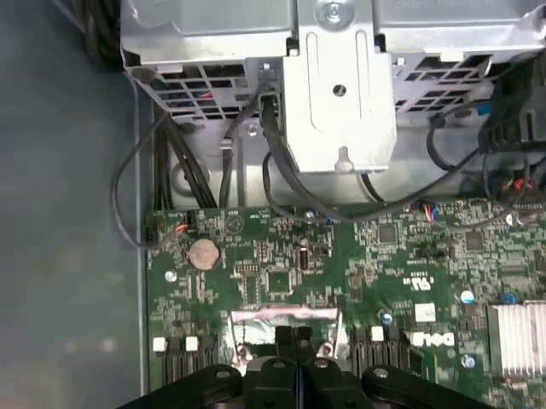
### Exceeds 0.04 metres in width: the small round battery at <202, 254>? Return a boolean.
false

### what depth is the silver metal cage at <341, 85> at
Roughly 14.9 centimetres from the viewpoint.

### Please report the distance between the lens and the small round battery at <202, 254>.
22.2 centimetres, roughly.

